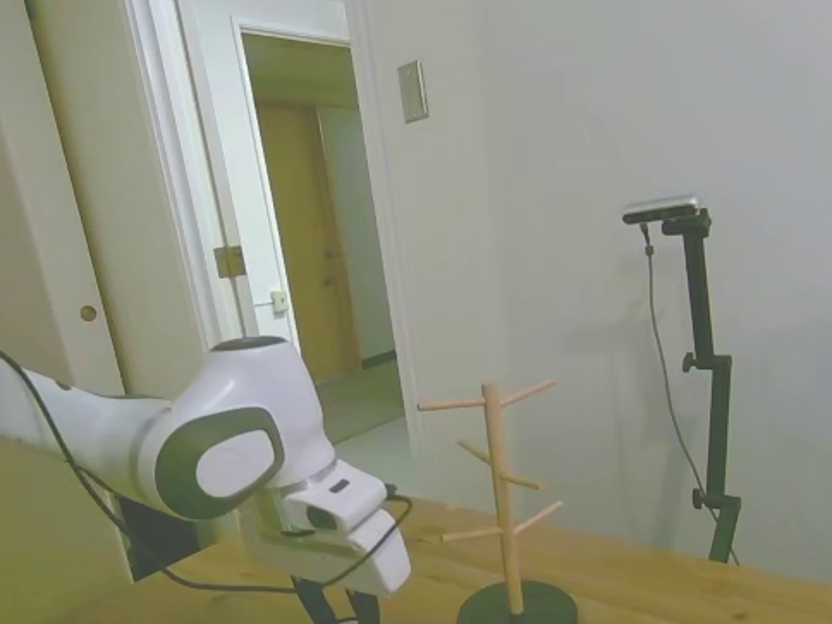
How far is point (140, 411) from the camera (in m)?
0.586
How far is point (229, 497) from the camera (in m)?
0.544
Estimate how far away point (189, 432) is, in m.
0.528
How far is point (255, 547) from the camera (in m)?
0.721
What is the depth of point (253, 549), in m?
0.724
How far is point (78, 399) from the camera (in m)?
0.574
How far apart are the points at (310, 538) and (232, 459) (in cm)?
15.1
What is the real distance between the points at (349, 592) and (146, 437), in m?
0.251
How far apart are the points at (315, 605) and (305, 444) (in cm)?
20.6
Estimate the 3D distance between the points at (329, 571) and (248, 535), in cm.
11.3
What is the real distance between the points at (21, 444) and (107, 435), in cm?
6.5
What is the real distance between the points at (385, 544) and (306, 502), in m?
0.082
